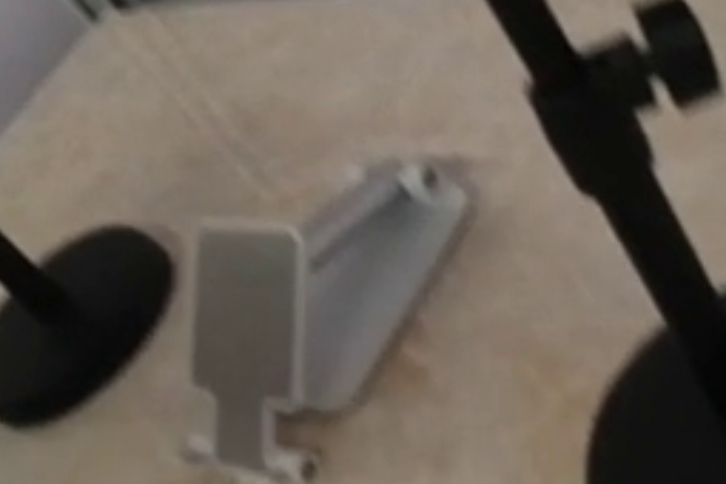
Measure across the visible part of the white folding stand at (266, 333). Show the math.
Actual size ≈ 13.5 cm
Edges: (191, 459), (367, 169)
Size in pixels = sqrt((367 - 191)^2 + (459 - 169)^2) = 339 px
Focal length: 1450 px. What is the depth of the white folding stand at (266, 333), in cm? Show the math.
Distance = focal length * actual size / size in pixels = 1450 * 13.5 / 339 = 57.7 cm
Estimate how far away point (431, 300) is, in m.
0.56
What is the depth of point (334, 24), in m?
0.76
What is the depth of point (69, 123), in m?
0.86
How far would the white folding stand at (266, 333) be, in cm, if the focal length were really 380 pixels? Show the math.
Distance = focal length * actual size / size in pixels = 380 * 13.5 / 339 = 15.1 cm
